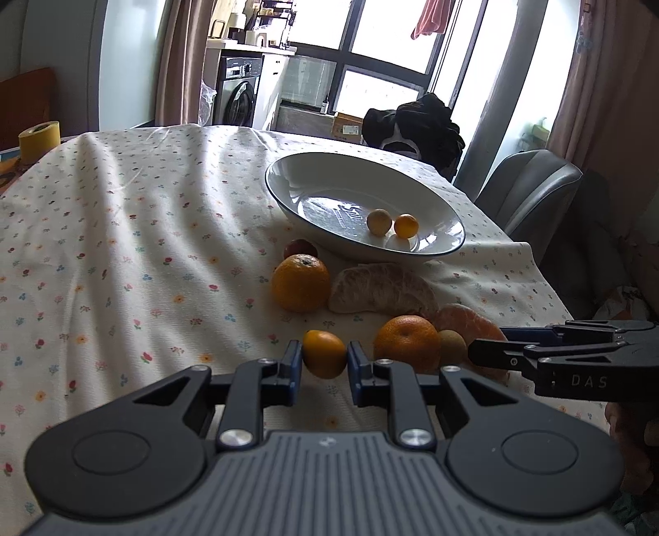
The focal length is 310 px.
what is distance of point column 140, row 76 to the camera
about 77.3 centimeters
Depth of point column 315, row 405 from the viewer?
about 15.8 centimeters
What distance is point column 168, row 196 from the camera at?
about 27.9 centimeters
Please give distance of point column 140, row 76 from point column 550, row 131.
about 162.0 centimeters
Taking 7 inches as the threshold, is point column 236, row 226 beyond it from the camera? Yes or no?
yes
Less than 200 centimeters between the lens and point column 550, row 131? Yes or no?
yes
